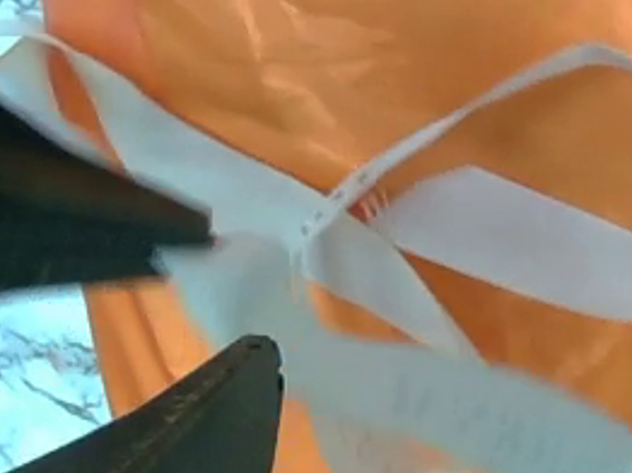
Please tell me the depth of the spot at pixel <302, 199> as seen from the camera. Reply in plain English.
=> The distance between the lens and the spot at pixel <302, 199> is 23 centimetres.
Please tell me the depth of the spot at pixel <524, 76> as seen from the camera. Reply in plain English.
=> The distance between the lens and the spot at pixel <524, 76> is 22 centimetres.
Please tell me the depth of the spot at pixel <114, 404> as seen from the camera. Reply in plain English.
=> The distance between the lens and the spot at pixel <114, 404> is 30 centimetres.
Please tell me the depth of the spot at pixel <129, 438> as seen from the camera. Reply in plain English.
=> The distance between the lens and the spot at pixel <129, 438> is 11 centimetres.
Please tell me the depth of the spot at pixel <469, 196> as seen from the camera. Reply in plain English.
=> The distance between the lens and the spot at pixel <469, 196> is 23 centimetres.
